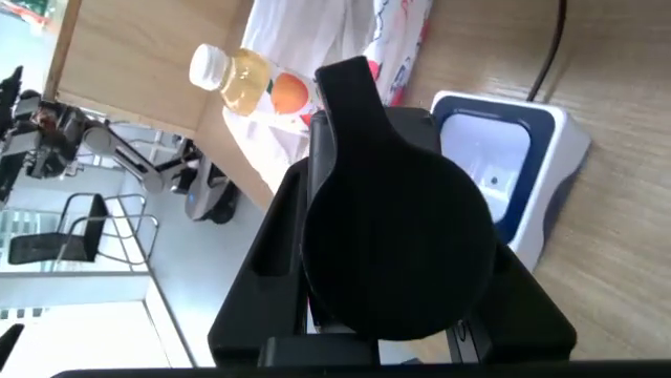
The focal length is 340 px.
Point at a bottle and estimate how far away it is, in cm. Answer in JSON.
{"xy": [268, 95], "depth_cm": 33.8}
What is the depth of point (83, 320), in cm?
248.2
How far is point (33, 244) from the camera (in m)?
2.579
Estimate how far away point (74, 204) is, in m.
2.903
